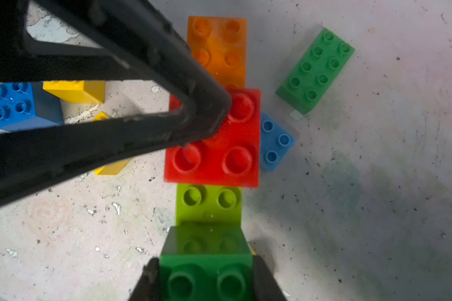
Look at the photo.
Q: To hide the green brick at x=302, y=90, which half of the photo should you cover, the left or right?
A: right
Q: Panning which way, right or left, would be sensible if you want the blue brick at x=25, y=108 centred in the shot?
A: left
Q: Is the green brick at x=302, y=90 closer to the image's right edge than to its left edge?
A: yes
